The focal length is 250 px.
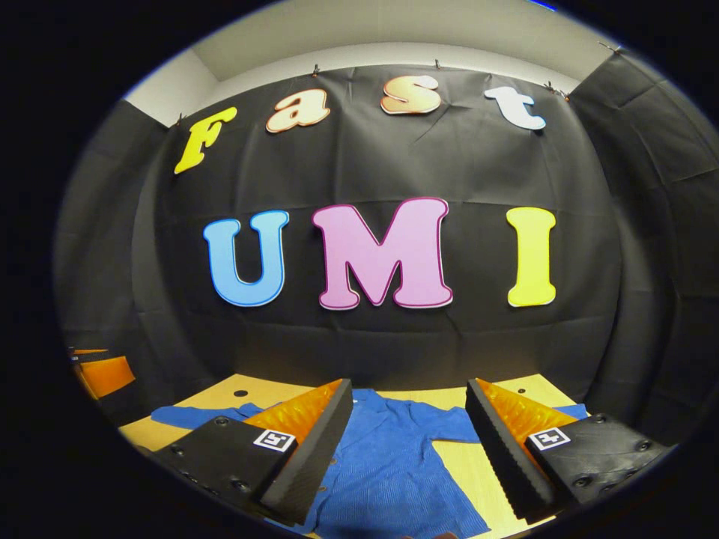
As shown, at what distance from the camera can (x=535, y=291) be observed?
0.54 m

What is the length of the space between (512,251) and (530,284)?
123mm

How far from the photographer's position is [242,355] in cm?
72.5

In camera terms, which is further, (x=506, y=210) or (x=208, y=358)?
(x=208, y=358)

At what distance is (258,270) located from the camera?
2.231 feet

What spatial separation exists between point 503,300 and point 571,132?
798 millimetres

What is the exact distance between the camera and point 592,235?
1.601 feet

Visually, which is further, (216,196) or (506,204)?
(216,196)

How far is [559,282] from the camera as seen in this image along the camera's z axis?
522mm

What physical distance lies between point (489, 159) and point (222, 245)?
874mm

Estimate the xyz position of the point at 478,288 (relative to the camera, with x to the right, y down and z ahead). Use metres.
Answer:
(0.308, 0.057, 0.569)

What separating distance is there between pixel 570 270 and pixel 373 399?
0.73m

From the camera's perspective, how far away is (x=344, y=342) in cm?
65.0

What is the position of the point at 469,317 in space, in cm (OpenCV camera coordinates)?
(28.9, 14.8, 57.9)

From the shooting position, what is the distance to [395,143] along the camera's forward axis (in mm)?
605

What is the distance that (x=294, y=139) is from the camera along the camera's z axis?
660 mm

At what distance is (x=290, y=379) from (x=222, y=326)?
1.025 feet

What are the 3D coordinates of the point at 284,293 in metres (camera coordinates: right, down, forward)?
(-0.218, 0.077, 0.670)

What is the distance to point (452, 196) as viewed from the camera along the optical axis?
1.893 ft

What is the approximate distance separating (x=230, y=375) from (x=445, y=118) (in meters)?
1.26

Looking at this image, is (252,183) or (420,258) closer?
(420,258)
